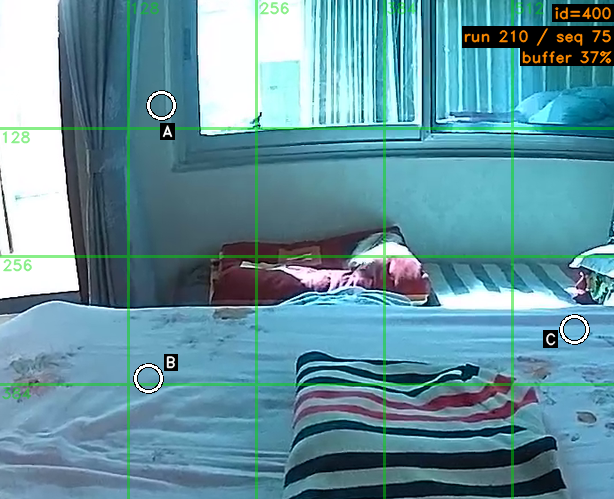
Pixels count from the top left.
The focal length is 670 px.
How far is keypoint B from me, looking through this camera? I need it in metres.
Looks like 0.75 m.
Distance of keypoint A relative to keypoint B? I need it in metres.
Approximately 1.67 m.
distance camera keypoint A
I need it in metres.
About 2.25 m.
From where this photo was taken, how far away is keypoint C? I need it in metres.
It's 0.85 m away.
